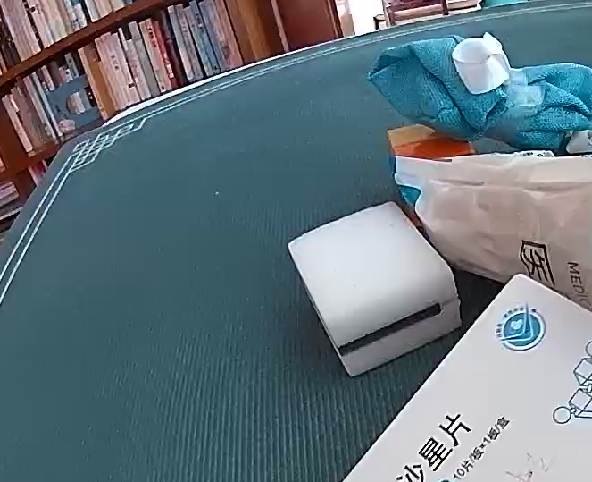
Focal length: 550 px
Camera-to-spot at (210, 44) range (centimetres)? Number only.
126.3

Need to know the nearer one: the spot at (510, 440) or the spot at (457, 274).
spot at (510, 440)

Please determine whether the spot at (343, 138) is closer to the camera than the spot at (516, 374). Answer yes or no.
No

What depth would a depth sensor at the camera report for the spot at (106, 130) (centimetres)? Number only.
53.9

In this image, is the spot at (9, 240) over 30 cm away from the camera? Answer yes or no.
Yes

